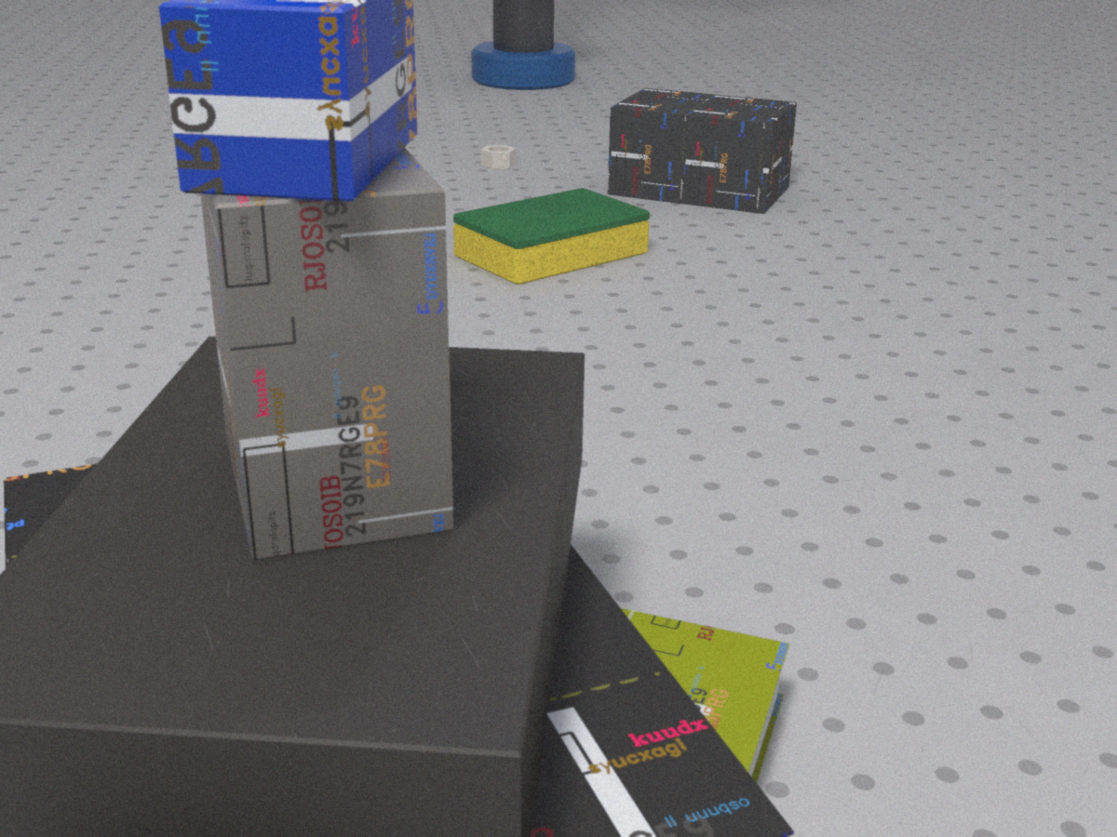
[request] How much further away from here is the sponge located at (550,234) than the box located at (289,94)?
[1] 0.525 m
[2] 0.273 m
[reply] [1]
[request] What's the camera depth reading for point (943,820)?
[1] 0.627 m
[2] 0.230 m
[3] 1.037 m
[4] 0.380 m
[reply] [4]
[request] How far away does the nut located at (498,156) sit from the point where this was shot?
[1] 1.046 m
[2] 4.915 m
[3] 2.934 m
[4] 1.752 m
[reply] [1]
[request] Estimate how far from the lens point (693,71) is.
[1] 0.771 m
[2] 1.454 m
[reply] [2]
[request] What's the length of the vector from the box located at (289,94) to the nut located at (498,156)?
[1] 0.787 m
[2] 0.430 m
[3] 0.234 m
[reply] [1]
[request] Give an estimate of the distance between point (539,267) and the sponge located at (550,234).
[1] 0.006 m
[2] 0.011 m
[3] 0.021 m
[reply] [3]
